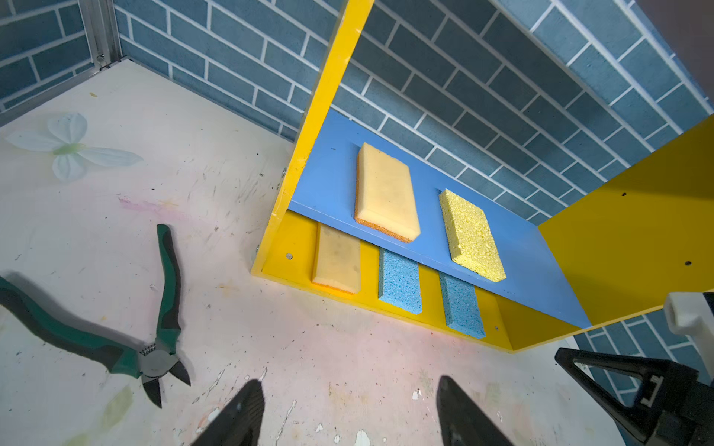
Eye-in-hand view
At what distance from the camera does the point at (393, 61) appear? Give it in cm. 43.4 centimetres
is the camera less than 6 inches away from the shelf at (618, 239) nope
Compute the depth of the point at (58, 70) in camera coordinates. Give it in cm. 39.5 centimetres
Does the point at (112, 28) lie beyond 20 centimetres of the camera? yep
